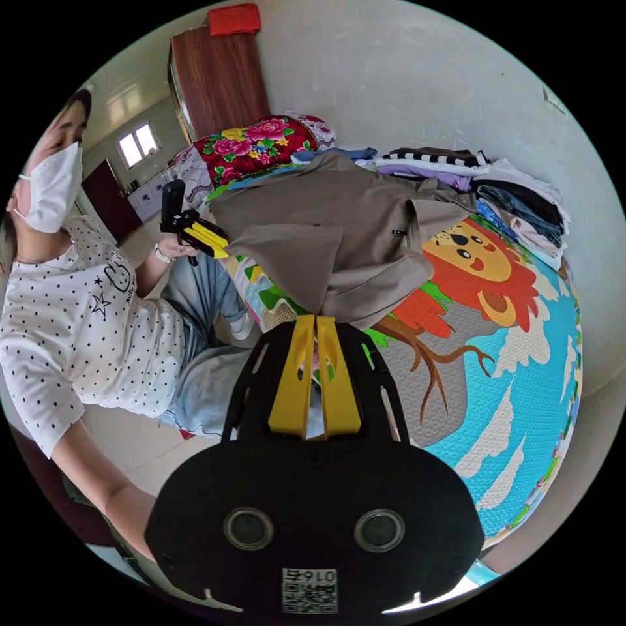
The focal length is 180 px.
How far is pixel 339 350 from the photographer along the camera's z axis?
89mm

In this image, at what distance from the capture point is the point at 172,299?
1.660ft

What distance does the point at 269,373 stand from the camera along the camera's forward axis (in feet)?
0.25

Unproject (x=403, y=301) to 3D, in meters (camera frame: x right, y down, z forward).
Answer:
(0.117, -0.022, 0.223)

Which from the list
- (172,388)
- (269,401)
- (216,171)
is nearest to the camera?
(269,401)

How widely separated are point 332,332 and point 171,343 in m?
0.42

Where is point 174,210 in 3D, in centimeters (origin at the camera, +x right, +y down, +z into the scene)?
(-28.3, -21.7, 26.9)

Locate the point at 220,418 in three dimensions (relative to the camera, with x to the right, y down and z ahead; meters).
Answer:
(-0.179, 0.188, 0.291)

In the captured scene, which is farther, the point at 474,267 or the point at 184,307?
the point at 184,307

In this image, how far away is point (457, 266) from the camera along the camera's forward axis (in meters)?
0.25

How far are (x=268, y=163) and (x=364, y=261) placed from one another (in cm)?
93.1

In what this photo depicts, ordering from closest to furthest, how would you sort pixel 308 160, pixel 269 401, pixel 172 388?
pixel 269 401 → pixel 172 388 → pixel 308 160

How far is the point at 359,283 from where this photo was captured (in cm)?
21.8

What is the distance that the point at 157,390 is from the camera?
29.4 cm

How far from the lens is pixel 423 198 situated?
0.40 meters

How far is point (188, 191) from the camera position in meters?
0.64

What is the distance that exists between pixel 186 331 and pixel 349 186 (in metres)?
0.65

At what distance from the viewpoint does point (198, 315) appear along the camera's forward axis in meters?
0.56

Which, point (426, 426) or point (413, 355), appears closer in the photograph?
point (426, 426)

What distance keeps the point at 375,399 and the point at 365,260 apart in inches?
9.59

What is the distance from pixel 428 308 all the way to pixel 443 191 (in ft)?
1.58

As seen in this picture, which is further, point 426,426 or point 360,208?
point 360,208

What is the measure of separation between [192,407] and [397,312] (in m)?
0.42
